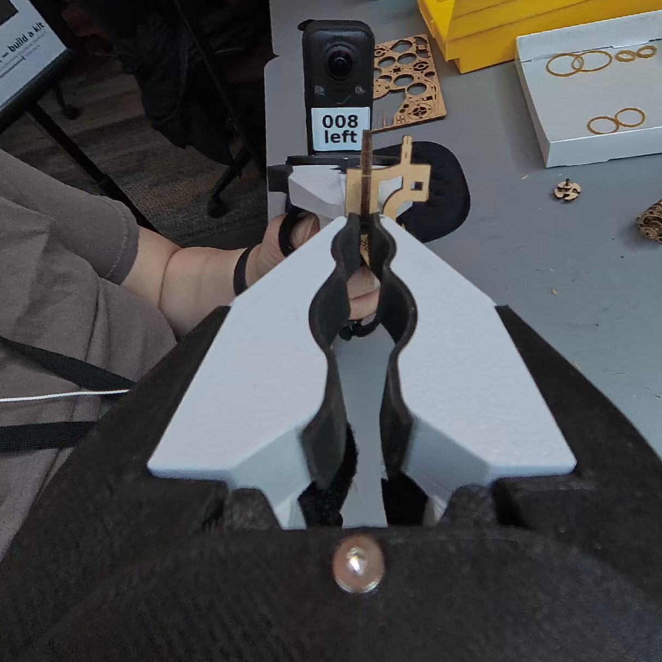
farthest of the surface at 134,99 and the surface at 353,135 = the surface at 134,99
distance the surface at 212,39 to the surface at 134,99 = 1417 millimeters
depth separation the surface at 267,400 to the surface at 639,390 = 217 millimeters
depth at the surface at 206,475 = 70 millimeters
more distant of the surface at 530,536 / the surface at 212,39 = the surface at 212,39
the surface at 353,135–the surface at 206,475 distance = 266 millimeters
